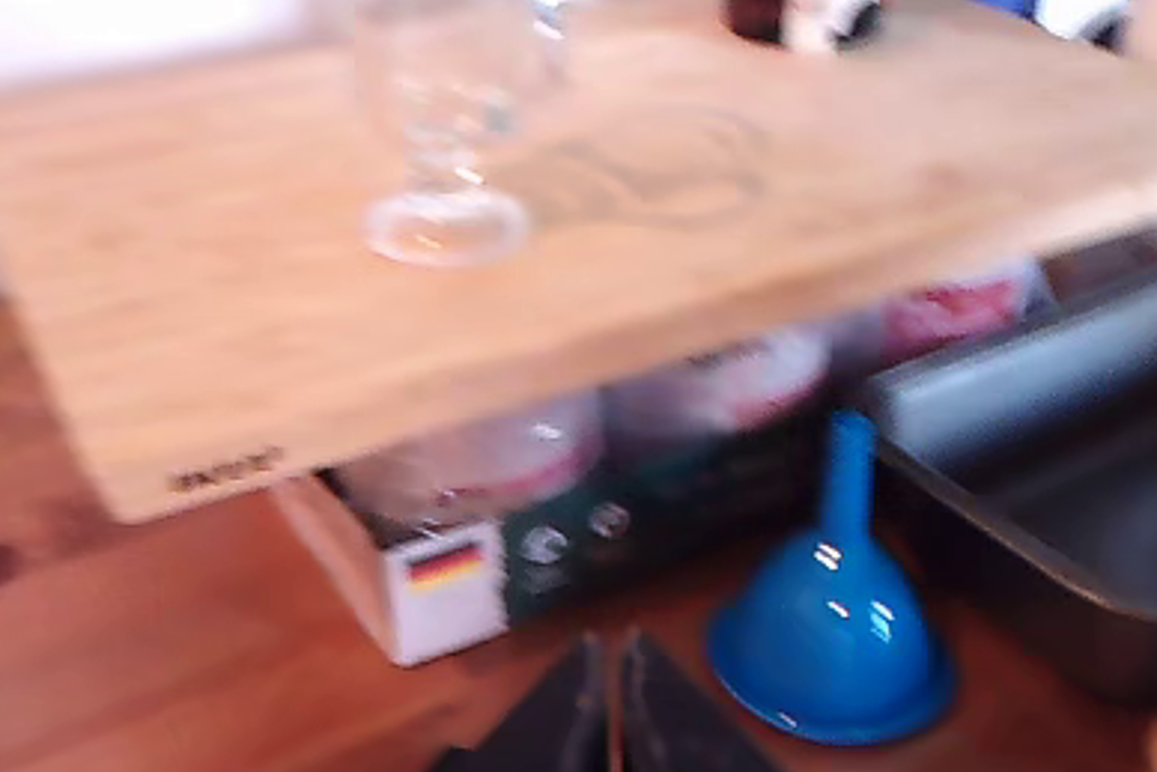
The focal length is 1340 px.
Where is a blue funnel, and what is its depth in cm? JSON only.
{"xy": [827, 651], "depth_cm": 42.5}
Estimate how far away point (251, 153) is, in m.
0.512
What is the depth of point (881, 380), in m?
0.501
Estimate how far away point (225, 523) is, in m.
0.546
